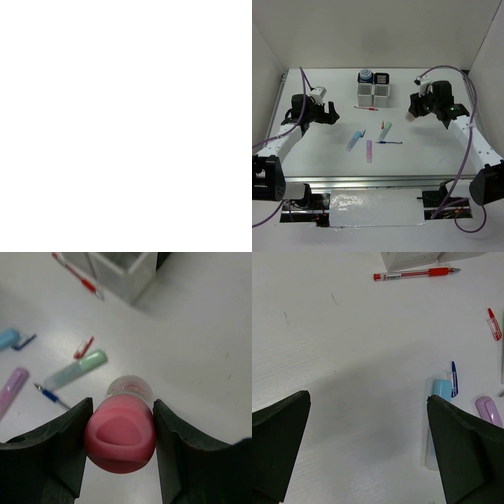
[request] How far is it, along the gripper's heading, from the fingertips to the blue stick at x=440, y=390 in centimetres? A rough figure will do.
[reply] 8
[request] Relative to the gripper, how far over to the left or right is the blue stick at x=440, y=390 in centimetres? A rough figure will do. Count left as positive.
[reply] -9
